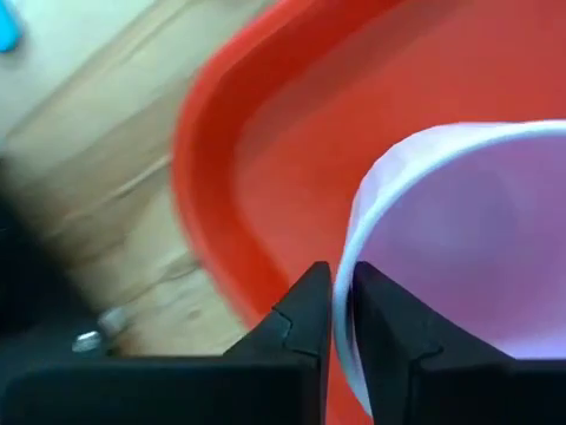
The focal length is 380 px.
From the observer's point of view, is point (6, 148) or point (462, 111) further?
point (6, 148)

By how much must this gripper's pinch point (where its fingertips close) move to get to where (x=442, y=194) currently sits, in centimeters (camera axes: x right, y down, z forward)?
(3.7, -2.6, 1.9)

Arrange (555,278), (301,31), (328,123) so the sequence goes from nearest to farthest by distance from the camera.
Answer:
(555,278) → (301,31) → (328,123)

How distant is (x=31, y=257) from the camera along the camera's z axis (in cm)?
19.7

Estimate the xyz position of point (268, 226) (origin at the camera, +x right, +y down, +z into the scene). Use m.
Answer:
(-0.007, 0.007, 0.188)

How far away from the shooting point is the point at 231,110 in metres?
0.167

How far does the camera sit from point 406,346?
63mm

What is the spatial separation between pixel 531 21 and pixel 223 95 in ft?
0.417

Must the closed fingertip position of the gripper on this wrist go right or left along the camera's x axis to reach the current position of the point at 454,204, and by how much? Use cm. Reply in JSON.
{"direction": "right", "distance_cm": 4.2}

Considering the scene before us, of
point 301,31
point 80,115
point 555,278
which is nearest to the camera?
point 555,278

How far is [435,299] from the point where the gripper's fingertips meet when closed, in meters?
0.047

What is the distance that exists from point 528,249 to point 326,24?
0.113 m

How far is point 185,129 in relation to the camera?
163 millimetres

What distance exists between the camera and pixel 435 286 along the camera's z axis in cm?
13.5

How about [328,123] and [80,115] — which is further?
[80,115]

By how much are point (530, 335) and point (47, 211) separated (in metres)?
0.230

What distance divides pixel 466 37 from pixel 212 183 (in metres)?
0.125

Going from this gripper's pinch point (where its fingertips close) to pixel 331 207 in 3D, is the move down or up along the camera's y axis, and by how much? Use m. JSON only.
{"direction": "up", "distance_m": 0.023}

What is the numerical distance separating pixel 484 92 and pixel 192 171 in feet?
0.422

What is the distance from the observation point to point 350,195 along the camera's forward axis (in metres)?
0.177

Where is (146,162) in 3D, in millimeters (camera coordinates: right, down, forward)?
(-66, -25, 193)

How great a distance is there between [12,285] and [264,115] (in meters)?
0.149

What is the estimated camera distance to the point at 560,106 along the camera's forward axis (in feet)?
0.492

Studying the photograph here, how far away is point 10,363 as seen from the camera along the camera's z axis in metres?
0.200

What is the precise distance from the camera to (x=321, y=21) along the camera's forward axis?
5.86 inches

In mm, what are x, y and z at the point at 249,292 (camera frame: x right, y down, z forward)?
(-15, 37, 181)
